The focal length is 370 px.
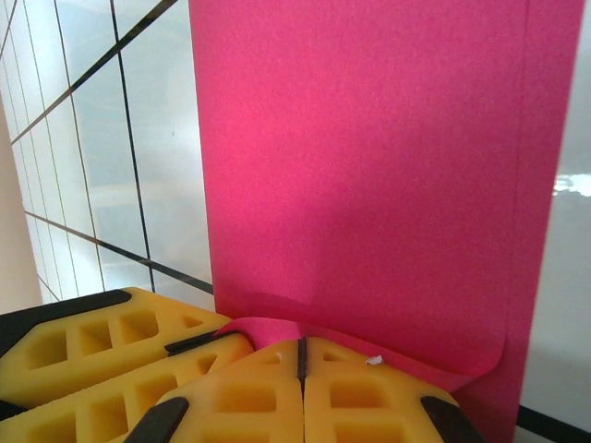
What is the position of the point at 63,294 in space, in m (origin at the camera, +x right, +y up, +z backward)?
(-0.259, -0.078, -0.404)

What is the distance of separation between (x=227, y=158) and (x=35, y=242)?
539 mm

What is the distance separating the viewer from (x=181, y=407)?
6.1cm

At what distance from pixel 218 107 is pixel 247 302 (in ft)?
0.196

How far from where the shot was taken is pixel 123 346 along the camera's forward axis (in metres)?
0.098

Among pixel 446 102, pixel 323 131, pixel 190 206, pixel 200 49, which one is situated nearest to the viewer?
pixel 446 102

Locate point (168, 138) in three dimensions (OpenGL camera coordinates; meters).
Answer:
(-0.048, 0.033, -0.139)

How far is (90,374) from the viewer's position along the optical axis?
92mm

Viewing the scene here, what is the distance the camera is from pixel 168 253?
159 mm

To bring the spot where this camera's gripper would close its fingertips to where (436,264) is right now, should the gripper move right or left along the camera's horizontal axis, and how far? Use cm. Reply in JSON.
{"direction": "right", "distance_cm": 2.3}

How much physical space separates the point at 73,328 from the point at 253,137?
0.240 ft

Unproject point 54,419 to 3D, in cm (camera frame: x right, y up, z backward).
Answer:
(-5.2, -4.2, -7.8)

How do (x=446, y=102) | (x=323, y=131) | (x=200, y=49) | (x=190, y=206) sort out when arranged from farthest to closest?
(x=190, y=206), (x=200, y=49), (x=323, y=131), (x=446, y=102)

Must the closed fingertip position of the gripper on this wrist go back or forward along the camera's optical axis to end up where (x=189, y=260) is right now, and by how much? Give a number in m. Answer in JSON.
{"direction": "forward", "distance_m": 0.050}

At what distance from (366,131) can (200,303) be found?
0.101 meters

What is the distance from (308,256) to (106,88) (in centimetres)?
15.4

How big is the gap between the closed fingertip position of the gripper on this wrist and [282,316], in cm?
1.4

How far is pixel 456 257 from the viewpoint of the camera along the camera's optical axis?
62 mm

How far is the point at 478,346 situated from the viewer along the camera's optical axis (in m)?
0.062

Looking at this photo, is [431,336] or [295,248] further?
[295,248]

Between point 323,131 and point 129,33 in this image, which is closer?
point 323,131

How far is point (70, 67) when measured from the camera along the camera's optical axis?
22.3 cm

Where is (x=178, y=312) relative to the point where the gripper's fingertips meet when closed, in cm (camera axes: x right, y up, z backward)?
(-3.8, 0.8, -1.8)

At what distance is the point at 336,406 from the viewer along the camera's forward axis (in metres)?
0.070

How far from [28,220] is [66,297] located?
0.743 ft

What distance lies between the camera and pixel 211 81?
10.8 cm

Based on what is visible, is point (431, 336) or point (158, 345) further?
point (158, 345)
